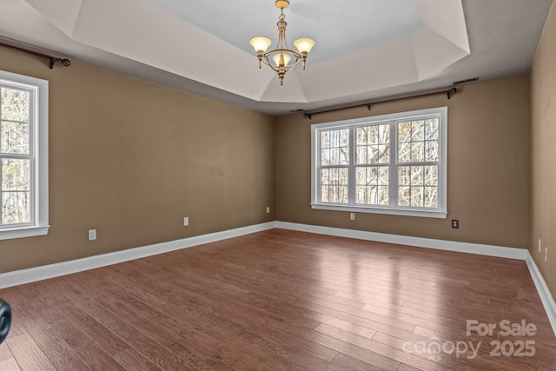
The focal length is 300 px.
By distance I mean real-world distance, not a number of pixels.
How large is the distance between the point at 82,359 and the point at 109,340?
0.21 m

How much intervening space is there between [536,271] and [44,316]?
15.1 ft

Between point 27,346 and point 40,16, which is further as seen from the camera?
point 40,16

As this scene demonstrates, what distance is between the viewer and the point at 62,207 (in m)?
3.39

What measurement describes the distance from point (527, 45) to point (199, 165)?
14.5ft

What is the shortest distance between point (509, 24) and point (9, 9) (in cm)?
431

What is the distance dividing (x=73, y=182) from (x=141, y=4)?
2085mm

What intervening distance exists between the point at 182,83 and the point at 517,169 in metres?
4.72

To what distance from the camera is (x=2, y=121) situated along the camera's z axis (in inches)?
119

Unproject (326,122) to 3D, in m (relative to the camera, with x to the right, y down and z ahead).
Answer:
(0.92, -1.21, 5.70)

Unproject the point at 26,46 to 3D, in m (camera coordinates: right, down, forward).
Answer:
(-2.59, -1.43, 3.08)

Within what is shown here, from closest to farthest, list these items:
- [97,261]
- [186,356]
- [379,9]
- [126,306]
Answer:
[186,356] < [126,306] < [379,9] < [97,261]

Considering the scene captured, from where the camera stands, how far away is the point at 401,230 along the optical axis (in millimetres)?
4895

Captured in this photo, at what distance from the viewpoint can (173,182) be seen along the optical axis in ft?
15.0

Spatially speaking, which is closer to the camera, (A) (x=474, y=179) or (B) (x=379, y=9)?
(B) (x=379, y=9)

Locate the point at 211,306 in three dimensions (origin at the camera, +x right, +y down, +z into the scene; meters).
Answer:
(-0.57, 1.03, 2.55)

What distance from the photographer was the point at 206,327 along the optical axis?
2.19 metres

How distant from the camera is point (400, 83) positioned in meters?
4.27

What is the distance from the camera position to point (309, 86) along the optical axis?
16.3 feet

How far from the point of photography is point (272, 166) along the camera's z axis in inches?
255

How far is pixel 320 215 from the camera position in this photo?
5.84m

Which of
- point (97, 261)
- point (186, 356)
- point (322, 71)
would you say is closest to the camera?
point (186, 356)

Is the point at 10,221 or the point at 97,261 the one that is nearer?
the point at 10,221
